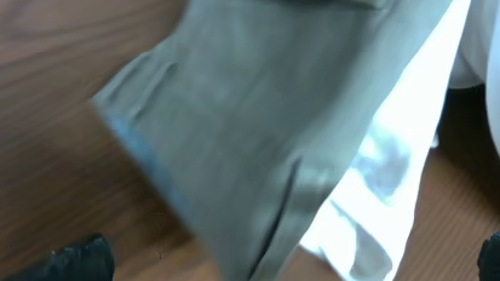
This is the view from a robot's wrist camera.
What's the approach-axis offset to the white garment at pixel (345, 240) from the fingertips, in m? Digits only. 0.129
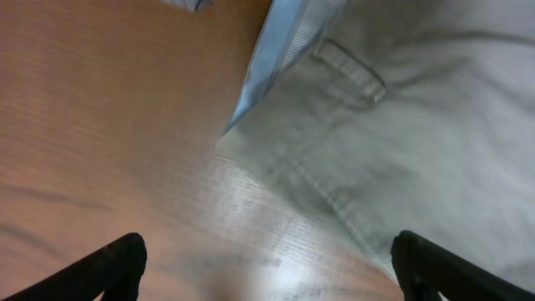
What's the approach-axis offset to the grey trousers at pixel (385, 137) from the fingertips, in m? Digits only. 0.097
